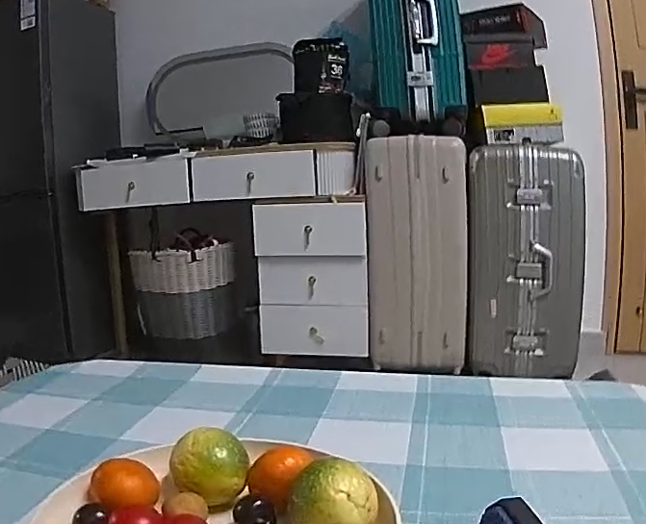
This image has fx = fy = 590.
point (x=185, y=55) depth: 2.28 meters
point (x=593, y=157) range from camera: 2.07 meters
depth to point (x=242, y=11): 2.23 meters
point (x=287, y=129) depth estimate: 1.89 meters
point (x=36, y=222) ↔ point (x=287, y=129) distance: 0.96 meters
sensor-to-point (x=21, y=281) distance: 2.03 meters
point (x=552, y=336) vs point (x=36, y=222) closest: point (x=552, y=336)
